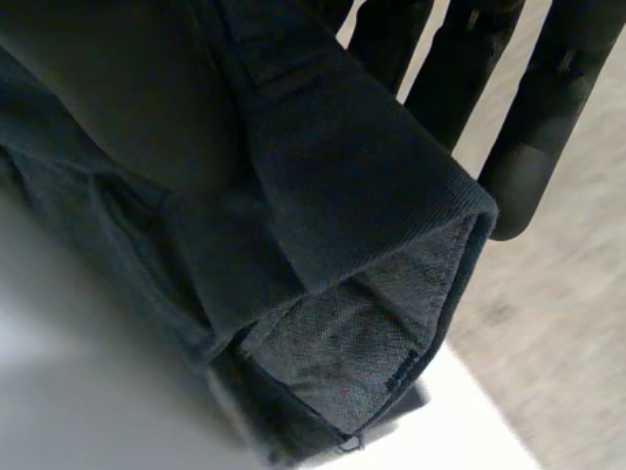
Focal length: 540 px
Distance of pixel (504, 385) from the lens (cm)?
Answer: Approximately 59.0 cm.
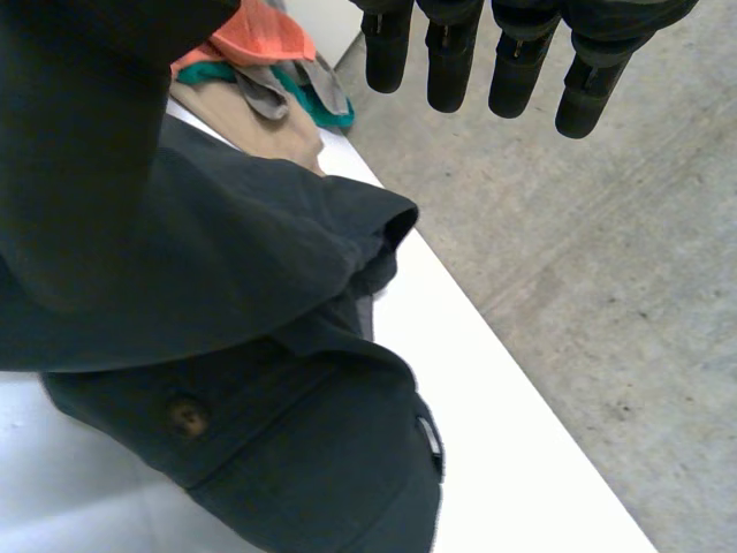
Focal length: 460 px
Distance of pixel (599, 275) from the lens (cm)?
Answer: Approximately 59.1 cm.
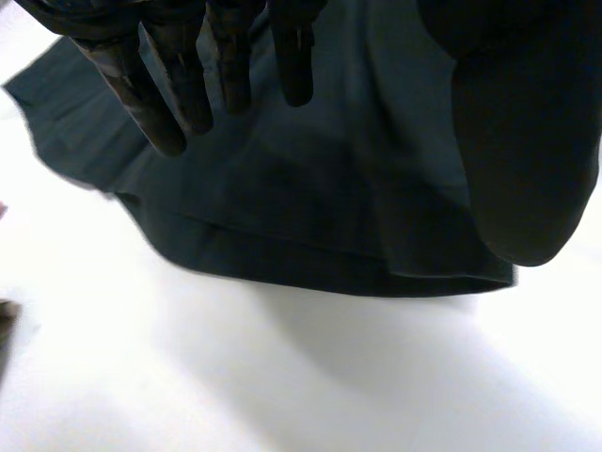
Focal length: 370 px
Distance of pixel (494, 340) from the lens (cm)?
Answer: Approximately 20.7 cm.
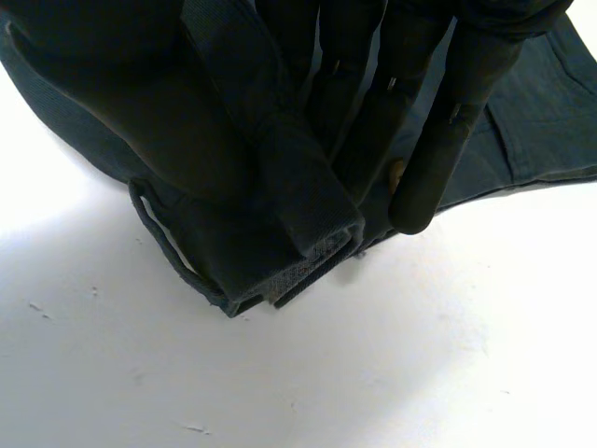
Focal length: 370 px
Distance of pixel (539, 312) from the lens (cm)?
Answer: Approximately 22.9 cm.
